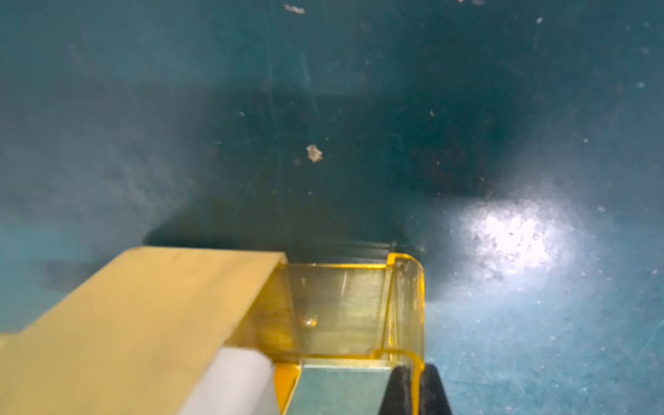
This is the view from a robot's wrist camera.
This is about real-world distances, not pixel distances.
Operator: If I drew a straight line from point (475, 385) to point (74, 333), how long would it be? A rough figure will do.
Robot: ~118mm
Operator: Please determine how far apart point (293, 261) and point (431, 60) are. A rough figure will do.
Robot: ~69mm
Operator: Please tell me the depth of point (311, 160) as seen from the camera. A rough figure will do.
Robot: ~98mm
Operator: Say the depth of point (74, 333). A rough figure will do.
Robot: ~94mm
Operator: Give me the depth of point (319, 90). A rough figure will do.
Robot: ~90mm
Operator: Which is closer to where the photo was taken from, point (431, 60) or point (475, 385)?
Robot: point (431, 60)
